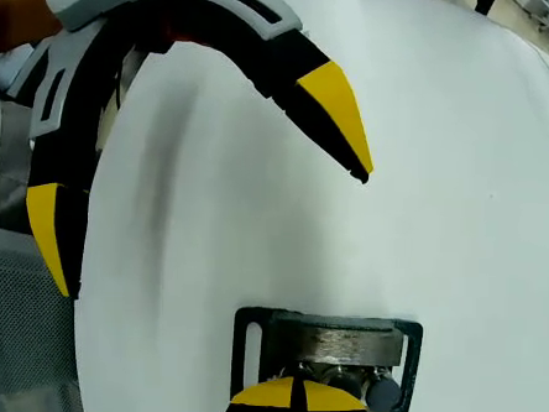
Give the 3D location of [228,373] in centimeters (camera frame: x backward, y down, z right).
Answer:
(-16.5, 12.2, -3.7)

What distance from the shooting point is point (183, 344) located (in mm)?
176

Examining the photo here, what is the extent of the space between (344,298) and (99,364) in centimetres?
23.8

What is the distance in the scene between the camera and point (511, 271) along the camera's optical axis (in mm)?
155

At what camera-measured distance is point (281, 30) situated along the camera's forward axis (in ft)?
0.30

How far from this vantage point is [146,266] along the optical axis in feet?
0.65

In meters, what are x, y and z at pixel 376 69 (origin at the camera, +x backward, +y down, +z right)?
(-0.228, -0.144, 0.098)

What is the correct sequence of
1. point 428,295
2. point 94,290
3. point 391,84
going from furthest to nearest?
point 391,84 > point 94,290 > point 428,295

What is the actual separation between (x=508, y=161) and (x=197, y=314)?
323mm

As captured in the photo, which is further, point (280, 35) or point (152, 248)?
point (152, 248)

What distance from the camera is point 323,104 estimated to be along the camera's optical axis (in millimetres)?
93

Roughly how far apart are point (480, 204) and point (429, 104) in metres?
0.11

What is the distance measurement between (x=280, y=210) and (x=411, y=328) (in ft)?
0.43

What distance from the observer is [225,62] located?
0.833ft

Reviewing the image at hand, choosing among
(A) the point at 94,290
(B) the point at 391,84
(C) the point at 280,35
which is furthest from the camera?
(B) the point at 391,84

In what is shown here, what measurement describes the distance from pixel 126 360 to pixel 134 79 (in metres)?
0.32

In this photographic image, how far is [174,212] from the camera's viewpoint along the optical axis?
208mm

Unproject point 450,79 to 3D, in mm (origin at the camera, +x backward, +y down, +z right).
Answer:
(-218, -151, 186)

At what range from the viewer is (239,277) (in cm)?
18.5

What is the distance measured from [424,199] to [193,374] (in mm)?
230

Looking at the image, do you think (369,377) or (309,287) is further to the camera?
(309,287)

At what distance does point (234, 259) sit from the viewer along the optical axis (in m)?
0.19

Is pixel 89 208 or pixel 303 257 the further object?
pixel 89 208
